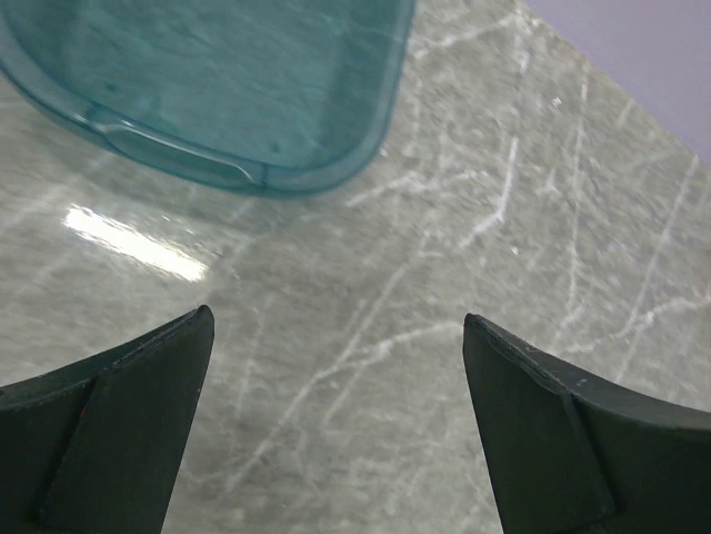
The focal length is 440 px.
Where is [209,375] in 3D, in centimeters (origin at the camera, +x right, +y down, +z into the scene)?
(-10.8, 7.9, 32.5)

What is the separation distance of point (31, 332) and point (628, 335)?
1.961ft

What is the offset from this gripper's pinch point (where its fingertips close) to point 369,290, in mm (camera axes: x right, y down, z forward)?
(20, 1, 238)

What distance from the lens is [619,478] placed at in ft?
0.209

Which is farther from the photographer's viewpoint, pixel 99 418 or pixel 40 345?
pixel 40 345

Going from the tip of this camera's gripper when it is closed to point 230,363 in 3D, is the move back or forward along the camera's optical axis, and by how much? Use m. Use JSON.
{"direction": "forward", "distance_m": 0.183}

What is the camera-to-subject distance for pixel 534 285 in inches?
18.43

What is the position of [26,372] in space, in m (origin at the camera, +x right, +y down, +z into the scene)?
(-0.213, 0.066, 0.279)

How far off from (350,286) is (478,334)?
251mm

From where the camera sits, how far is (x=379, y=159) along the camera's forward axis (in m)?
0.405

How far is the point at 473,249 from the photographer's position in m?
0.440

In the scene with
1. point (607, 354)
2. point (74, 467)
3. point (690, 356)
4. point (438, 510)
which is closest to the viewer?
point (74, 467)

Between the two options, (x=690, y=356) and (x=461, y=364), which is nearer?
(x=461, y=364)

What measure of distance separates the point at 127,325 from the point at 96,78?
0.593 ft

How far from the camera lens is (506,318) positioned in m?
0.447

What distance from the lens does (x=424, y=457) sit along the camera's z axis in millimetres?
392

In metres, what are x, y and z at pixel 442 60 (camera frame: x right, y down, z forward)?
(0.092, -0.217, 0.450)

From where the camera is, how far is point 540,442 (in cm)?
8.9

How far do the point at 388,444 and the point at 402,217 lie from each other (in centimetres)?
20.4

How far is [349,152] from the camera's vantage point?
0.301 m

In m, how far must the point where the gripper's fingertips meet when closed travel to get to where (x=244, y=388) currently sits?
0.214

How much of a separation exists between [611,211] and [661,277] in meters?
0.120

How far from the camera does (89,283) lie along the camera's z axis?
300 millimetres

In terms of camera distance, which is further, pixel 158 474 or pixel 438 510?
pixel 438 510

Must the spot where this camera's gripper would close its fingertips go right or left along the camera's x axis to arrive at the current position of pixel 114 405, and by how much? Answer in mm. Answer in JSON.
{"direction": "left", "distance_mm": 44}

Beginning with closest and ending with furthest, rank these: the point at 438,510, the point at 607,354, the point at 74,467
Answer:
the point at 74,467 < the point at 438,510 < the point at 607,354

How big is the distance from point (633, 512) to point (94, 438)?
0.305ft
